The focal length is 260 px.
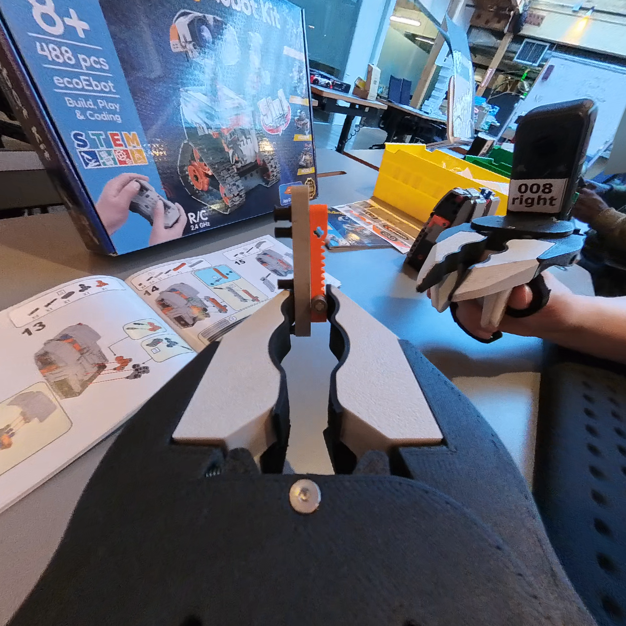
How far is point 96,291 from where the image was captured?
0.202 m

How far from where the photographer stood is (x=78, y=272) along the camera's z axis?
9.24 inches

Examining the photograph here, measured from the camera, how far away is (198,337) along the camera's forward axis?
0.208 meters

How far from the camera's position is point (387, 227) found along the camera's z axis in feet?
1.572

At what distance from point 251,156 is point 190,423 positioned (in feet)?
1.087

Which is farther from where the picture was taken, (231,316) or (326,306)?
(231,316)

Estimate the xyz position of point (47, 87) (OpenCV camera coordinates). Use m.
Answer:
(-0.178, -0.151, 0.176)

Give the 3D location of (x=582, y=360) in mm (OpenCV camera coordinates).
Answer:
(302, 53, 294)

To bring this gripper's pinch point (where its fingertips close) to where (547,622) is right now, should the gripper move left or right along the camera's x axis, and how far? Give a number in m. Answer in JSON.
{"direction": "right", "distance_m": 0.034}

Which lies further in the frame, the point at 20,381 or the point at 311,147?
the point at 311,147

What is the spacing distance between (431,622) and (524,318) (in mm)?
282

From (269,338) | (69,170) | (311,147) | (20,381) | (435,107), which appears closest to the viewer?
(269,338)

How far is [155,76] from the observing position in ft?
0.731

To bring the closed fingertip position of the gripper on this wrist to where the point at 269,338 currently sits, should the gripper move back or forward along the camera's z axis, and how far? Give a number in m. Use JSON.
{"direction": "back", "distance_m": 0.057}

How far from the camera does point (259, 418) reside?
6.8cm

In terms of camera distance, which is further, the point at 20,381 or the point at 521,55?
the point at 521,55

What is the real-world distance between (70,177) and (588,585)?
1.364 ft

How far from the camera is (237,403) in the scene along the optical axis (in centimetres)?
7.2

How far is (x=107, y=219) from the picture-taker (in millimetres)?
218

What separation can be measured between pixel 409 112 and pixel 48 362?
4.753 meters

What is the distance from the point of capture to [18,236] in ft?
0.813

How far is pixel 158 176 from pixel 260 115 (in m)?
0.154

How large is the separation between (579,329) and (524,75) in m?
7.286

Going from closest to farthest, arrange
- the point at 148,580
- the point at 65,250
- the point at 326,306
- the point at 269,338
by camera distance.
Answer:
the point at 148,580 → the point at 269,338 → the point at 326,306 → the point at 65,250

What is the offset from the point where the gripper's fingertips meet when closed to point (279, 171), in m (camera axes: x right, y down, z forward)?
(-0.045, -0.179, 0.205)

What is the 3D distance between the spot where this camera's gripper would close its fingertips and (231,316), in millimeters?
105

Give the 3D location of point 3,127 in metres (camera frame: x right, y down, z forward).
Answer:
(-1.817, -1.087, 1.540)
